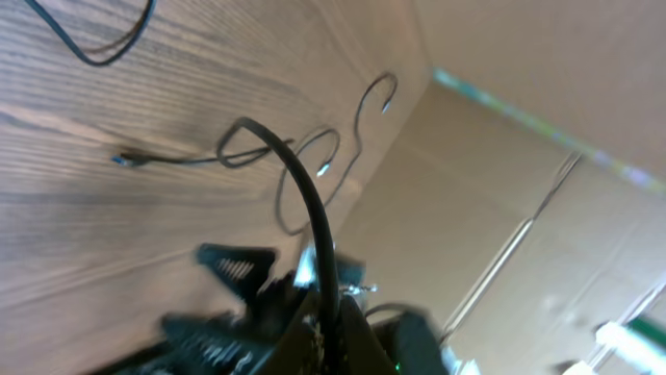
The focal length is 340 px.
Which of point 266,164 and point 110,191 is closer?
point 110,191

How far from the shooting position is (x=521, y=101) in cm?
78.2

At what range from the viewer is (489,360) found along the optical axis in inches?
36.57

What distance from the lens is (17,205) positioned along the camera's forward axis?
10.81 inches

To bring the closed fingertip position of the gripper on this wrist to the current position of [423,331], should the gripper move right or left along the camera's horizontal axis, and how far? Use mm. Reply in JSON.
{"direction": "right", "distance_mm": 75}

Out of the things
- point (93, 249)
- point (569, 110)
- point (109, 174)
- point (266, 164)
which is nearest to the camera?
point (109, 174)

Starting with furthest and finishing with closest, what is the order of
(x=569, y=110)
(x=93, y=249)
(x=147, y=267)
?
(x=569, y=110) → (x=147, y=267) → (x=93, y=249)

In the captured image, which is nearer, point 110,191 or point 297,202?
point 110,191

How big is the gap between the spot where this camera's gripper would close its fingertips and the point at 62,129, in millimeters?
291

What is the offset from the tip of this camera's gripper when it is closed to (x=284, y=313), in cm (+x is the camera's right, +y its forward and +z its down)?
(-4.0, 18.6, 7.0)

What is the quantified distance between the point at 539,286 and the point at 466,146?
414 mm

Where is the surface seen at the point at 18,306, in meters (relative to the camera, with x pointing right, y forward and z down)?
(-0.308, 0.327, 0.115)

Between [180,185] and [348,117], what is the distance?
1.221 feet

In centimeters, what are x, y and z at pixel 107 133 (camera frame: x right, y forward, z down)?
(-20.4, 30.2, -4.9)

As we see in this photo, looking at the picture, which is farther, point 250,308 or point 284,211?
point 284,211

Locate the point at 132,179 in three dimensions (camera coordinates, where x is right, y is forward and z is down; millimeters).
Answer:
(-210, 350, -9)

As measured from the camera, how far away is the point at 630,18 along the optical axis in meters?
0.40

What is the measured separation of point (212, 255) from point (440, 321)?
0.84 m

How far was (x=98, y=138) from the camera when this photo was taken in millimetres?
297

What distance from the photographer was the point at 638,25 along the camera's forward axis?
1.327 feet

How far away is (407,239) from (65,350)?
815mm

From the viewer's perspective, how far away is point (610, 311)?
0.80 metres

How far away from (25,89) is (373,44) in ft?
1.63

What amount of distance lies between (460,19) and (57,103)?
2.031 ft

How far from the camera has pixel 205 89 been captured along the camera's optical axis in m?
0.36

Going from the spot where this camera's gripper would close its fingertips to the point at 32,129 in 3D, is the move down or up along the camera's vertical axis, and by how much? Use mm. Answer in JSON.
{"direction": "up", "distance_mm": 78}

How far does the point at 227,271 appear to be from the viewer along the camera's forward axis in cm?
34.0
